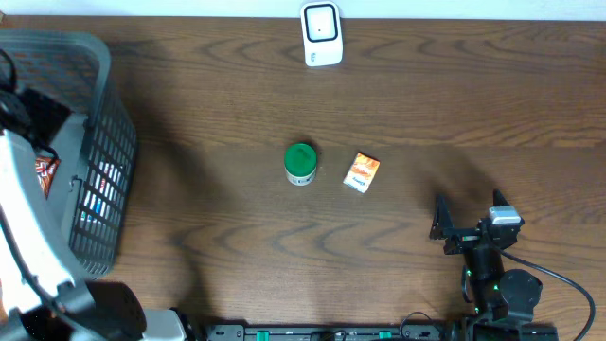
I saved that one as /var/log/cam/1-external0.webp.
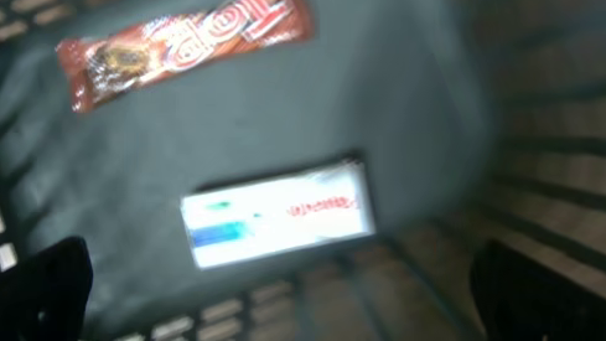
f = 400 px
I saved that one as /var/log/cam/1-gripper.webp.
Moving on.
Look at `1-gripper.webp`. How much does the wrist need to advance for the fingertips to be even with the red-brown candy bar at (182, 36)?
235 mm.
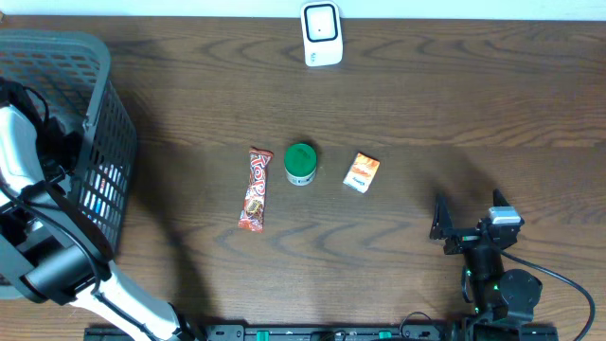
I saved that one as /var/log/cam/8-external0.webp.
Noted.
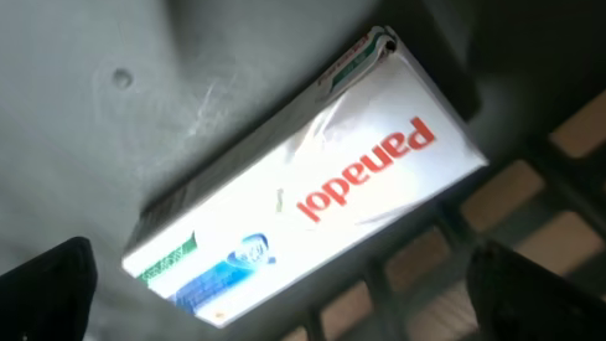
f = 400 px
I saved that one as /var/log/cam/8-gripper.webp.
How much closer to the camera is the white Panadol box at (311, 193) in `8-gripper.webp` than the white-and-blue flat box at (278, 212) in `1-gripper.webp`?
158 mm.
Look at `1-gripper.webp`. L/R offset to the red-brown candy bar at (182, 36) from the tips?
Left by 73 mm.
